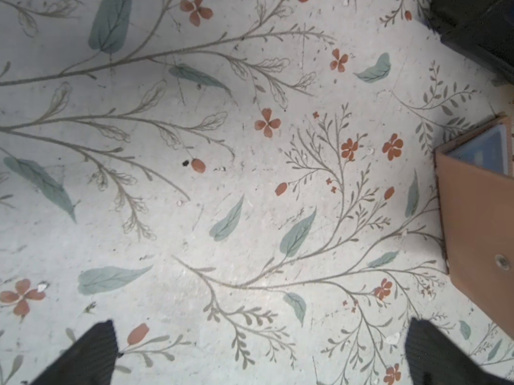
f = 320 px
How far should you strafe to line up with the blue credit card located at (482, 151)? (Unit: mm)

right by 163

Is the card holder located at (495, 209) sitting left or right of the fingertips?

right

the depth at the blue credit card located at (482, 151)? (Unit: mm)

236

